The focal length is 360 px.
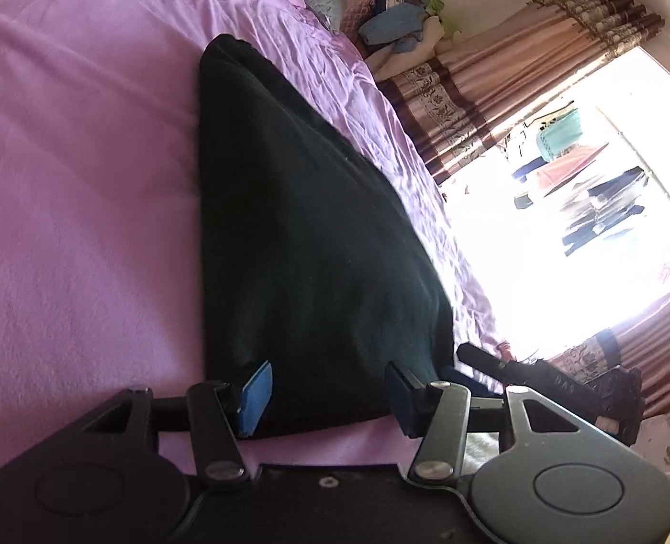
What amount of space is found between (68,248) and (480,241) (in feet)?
9.349

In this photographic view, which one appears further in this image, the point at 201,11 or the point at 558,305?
the point at 558,305

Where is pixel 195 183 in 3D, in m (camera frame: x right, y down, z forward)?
(-0.093, -0.060, 0.220)

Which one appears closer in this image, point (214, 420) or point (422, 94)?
point (214, 420)

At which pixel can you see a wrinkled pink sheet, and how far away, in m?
(57, 184), 0.131 m

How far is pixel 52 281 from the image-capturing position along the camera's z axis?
114mm

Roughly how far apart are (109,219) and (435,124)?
1.974 m

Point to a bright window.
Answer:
[535, 256]

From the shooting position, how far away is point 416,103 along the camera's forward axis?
1868 mm

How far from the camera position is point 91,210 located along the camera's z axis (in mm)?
144

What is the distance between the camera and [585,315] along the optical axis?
86.84 inches

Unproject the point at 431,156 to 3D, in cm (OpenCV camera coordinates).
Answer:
(52.1, -62.5, 180.1)

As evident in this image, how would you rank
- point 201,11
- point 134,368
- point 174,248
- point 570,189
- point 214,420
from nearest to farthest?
point 214,420, point 134,368, point 174,248, point 201,11, point 570,189

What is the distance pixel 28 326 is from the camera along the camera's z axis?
9.7 centimetres

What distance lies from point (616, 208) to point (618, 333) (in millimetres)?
1291

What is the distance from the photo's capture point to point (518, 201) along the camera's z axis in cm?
249.4

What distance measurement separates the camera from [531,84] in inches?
63.48

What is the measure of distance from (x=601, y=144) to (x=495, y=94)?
1.045 meters

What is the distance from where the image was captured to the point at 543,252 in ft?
8.099
